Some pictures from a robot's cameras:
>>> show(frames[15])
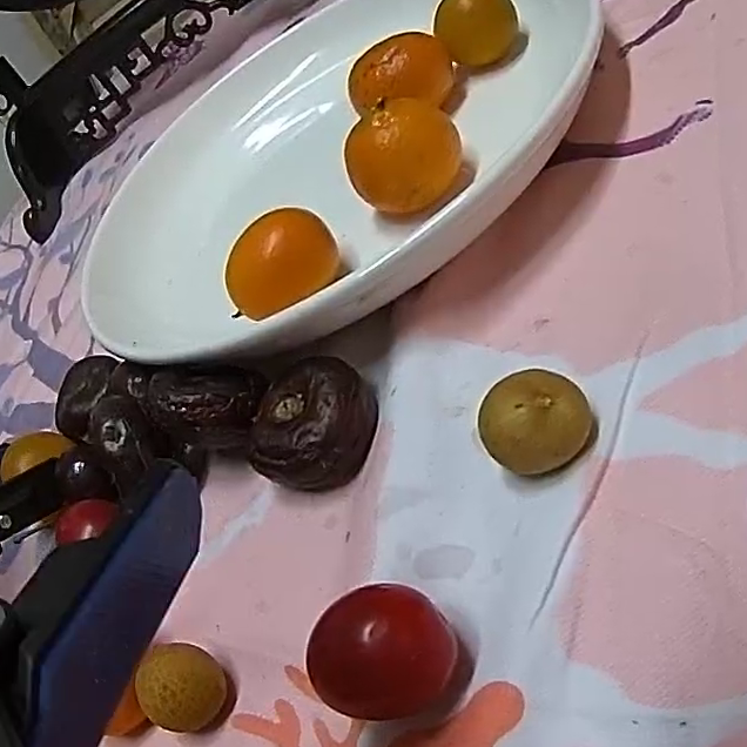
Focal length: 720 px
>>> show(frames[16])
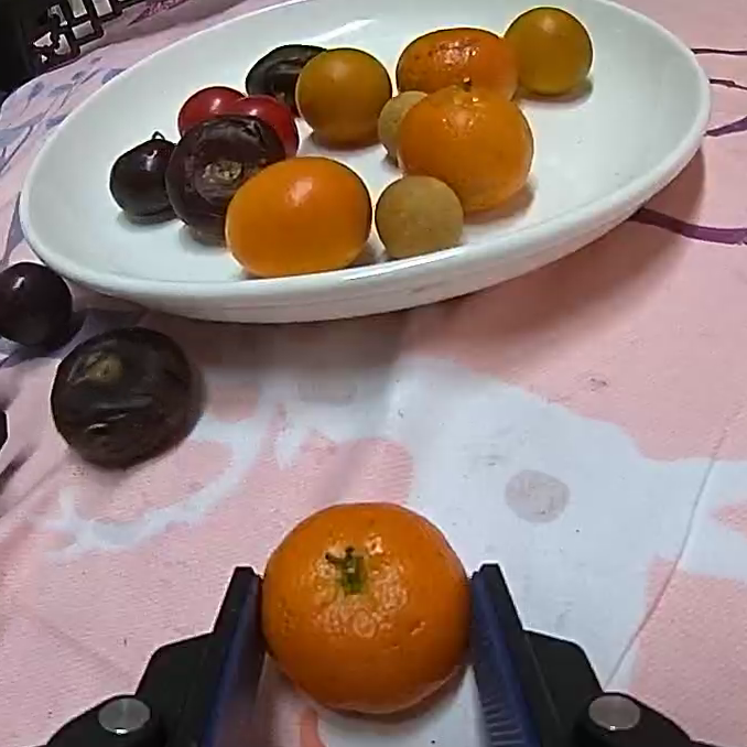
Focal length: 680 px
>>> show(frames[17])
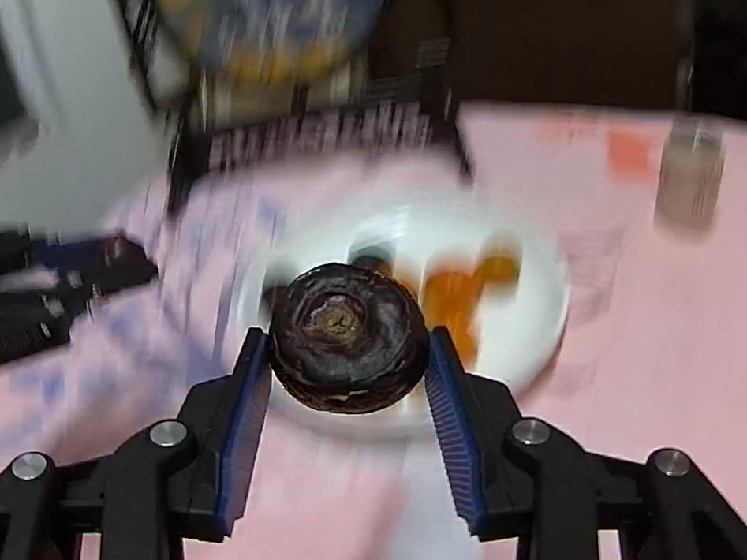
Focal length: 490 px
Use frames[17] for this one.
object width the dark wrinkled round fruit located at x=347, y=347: 3.9 cm
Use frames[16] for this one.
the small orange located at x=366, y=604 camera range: 10.6 cm
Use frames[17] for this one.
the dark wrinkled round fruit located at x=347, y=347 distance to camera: 11.5 cm
